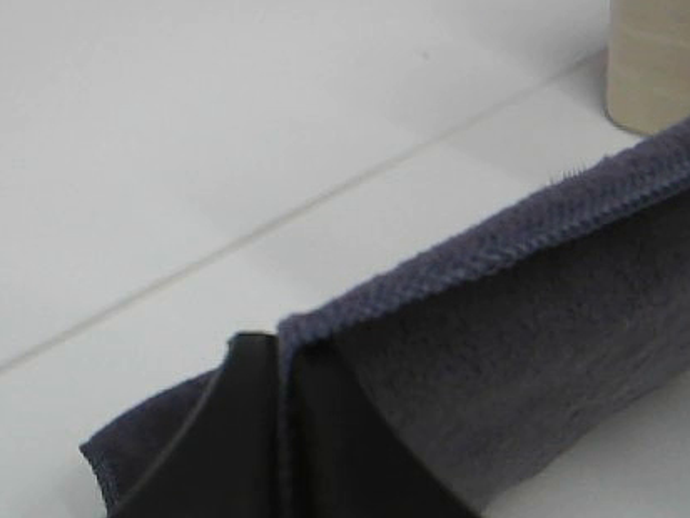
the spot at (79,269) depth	45.4 cm
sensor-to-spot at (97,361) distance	39.8 cm
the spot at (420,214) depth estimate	47.9 cm
